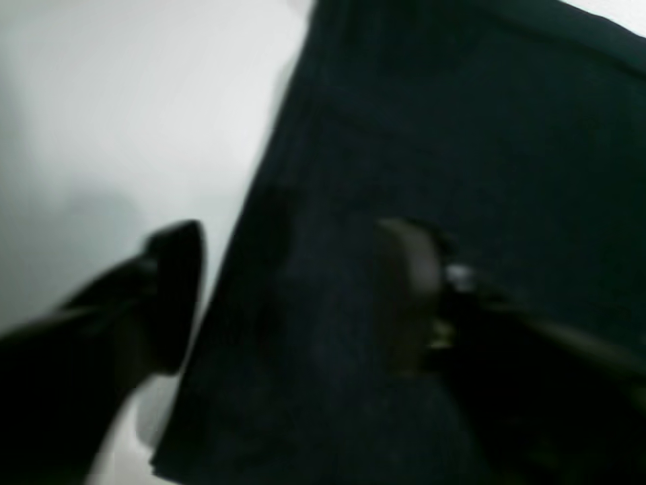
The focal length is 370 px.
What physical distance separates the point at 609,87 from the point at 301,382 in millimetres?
241

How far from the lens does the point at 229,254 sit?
176 millimetres

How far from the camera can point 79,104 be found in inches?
7.81

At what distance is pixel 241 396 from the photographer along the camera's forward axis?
15.7cm

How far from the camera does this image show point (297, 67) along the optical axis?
0.698ft

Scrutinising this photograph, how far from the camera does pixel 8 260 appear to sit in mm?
168

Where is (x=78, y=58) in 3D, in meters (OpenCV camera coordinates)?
(-0.147, -0.111, 0.209)

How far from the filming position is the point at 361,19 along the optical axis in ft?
0.743

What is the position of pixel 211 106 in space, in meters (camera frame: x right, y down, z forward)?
(-0.063, -0.077, 0.202)

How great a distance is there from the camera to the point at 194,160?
191 mm

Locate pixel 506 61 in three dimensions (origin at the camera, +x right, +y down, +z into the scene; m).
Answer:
(0.108, -0.107, 0.225)

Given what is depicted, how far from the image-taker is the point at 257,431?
0.153 meters

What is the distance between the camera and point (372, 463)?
0.509ft

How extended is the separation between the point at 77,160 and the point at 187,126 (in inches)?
2.42

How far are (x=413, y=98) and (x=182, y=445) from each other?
0.688 ft

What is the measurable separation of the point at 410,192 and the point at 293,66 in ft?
0.329

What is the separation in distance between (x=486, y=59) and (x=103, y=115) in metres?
0.224

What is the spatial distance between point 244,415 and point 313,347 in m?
0.041

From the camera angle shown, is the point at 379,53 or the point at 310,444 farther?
the point at 379,53
